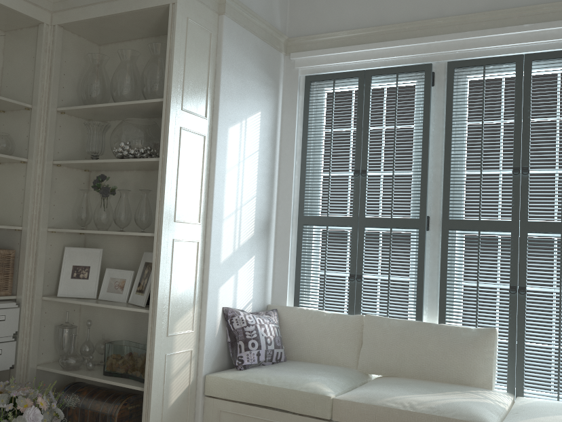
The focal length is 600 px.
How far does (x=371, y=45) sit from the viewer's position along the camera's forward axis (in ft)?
12.9

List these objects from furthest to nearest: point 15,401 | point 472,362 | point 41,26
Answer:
point 41,26 > point 472,362 > point 15,401

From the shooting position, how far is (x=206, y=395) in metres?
3.41

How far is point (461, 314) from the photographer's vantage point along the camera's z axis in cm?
364

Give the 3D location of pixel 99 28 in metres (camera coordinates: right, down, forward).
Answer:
(-1.11, -1.12, 3.65)

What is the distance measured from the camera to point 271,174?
13.4 feet

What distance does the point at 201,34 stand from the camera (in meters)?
3.41

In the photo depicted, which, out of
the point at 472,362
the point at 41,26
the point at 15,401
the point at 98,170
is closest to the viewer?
the point at 15,401

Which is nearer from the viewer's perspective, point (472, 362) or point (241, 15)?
point (472, 362)

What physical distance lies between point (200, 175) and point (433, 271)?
152 cm

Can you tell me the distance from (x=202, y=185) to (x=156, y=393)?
1.15m

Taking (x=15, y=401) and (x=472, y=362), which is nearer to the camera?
(x=15, y=401)

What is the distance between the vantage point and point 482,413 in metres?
2.84

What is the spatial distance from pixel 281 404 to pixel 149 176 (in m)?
1.56

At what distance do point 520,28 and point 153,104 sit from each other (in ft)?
7.06

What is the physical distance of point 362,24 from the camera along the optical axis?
13.1 feet

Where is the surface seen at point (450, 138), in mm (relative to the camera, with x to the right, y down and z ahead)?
(1019, -434, 3650)

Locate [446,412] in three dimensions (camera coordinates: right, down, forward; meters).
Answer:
(0.78, 0.94, 2.85)

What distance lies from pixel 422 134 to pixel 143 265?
186 centimetres

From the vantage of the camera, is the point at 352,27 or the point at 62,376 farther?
the point at 352,27

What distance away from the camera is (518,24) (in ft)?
11.6

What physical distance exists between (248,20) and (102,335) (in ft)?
7.07

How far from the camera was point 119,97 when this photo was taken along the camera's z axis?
3555mm
